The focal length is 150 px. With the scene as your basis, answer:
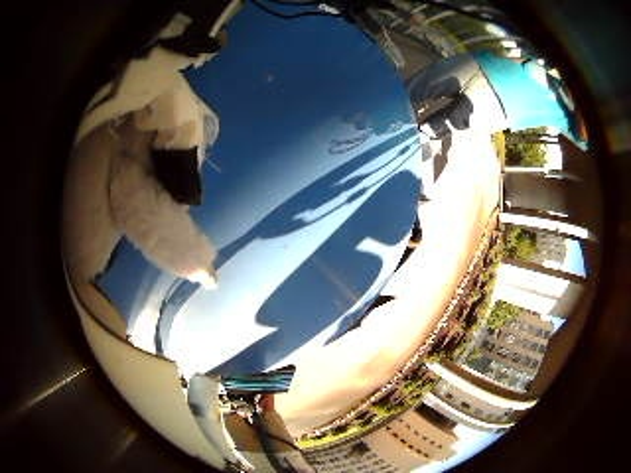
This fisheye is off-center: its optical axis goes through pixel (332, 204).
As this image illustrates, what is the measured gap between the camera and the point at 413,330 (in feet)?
7.093

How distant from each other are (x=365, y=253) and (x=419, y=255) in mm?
1944

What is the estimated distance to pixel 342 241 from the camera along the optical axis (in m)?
0.279

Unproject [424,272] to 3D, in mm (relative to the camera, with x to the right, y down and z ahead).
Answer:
(1476, 837, 1965)

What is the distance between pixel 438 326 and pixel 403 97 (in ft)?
16.460

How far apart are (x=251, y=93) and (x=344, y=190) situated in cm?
23.2

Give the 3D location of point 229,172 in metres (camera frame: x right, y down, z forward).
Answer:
(-0.143, -0.066, 0.183)

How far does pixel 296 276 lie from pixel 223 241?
13.4cm

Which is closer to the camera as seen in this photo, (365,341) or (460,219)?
(365,341)

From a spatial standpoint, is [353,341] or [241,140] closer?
[241,140]

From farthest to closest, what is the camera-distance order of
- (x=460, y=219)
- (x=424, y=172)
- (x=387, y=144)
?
(x=460, y=219)
(x=424, y=172)
(x=387, y=144)

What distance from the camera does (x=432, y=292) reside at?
2237mm

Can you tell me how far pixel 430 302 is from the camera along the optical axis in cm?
228.0

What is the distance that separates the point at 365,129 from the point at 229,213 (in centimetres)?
29.3

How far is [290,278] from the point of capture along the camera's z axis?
0.243 m

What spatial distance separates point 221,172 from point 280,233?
0.129 m

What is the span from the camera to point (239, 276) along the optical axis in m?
0.204

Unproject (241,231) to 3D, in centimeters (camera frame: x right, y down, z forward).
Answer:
(-13.0, 1.9, 20.1)

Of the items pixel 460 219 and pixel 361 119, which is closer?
pixel 361 119

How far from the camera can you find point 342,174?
0.858 feet

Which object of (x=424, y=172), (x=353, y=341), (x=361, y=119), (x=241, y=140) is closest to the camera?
(x=241, y=140)

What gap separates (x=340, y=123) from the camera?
9.68 inches

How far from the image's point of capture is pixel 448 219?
7.031ft
